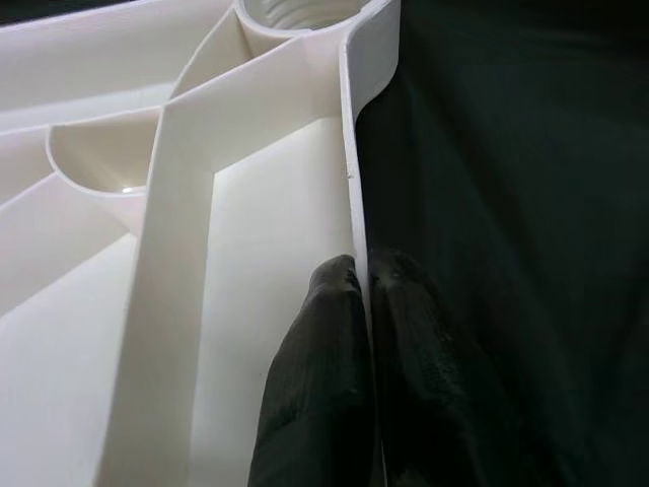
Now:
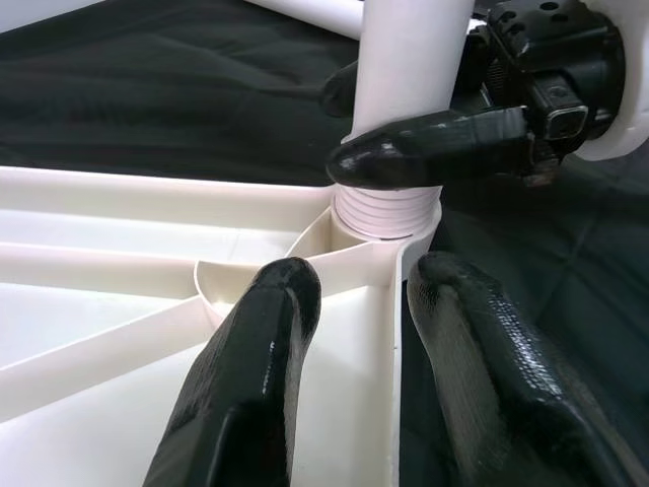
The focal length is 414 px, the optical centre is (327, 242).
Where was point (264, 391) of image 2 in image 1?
on the gripper
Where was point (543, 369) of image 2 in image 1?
on the gripper
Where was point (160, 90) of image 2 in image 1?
out of view
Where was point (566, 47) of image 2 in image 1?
out of view
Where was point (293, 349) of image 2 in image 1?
on the gripper
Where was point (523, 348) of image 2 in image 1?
on the gripper
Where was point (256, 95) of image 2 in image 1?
out of view
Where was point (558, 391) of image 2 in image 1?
on the gripper
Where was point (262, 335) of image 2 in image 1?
on the gripper
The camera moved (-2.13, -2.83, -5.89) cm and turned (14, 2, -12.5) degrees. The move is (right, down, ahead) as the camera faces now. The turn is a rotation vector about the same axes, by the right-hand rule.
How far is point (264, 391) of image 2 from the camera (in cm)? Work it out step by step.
In image 1: it moves with the camera, so can't triangulate
Depth ≈ 5.9 cm
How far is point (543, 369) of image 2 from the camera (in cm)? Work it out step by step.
In image 1: it moves with the camera, so can't triangulate
Depth ≈ 5.9 cm
